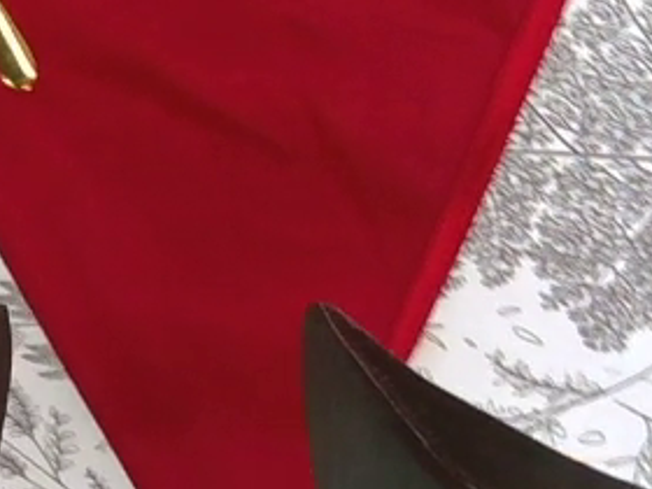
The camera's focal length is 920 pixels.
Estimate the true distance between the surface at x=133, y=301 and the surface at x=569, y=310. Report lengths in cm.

Around 12.5 cm

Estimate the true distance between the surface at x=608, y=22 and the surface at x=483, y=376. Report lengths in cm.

Around 10.5 cm

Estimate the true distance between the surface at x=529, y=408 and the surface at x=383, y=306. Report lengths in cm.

Around 5.6 cm

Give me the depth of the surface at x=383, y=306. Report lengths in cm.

Around 27.2 cm

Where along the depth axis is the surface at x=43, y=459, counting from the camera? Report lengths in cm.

Around 28.4 cm

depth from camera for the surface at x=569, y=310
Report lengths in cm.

Around 27.9 cm

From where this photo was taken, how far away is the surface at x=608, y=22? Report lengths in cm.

Around 25.4 cm

